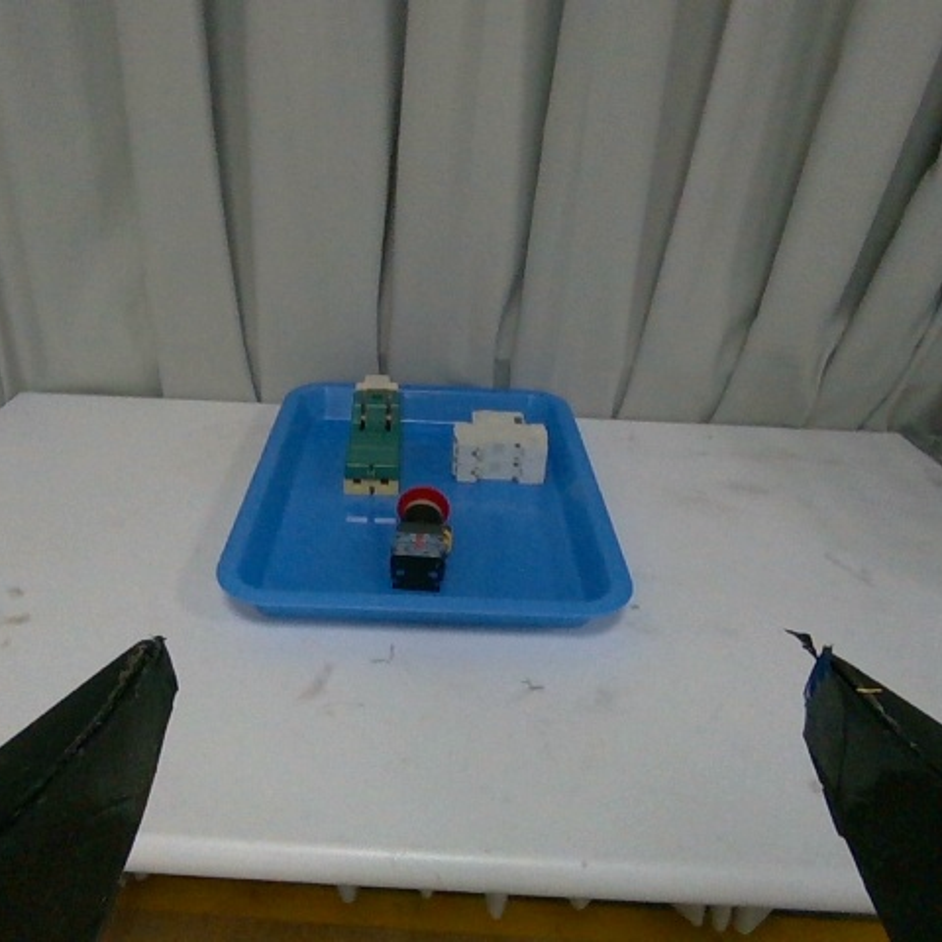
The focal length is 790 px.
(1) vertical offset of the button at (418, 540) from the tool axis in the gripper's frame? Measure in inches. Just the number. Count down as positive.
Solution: 9
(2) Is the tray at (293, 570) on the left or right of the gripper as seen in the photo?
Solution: left
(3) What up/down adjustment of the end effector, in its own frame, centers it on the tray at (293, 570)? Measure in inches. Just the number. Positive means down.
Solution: 10
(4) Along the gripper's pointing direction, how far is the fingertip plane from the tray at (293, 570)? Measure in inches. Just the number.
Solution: 14
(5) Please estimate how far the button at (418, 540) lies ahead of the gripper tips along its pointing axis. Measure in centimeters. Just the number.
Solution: 35
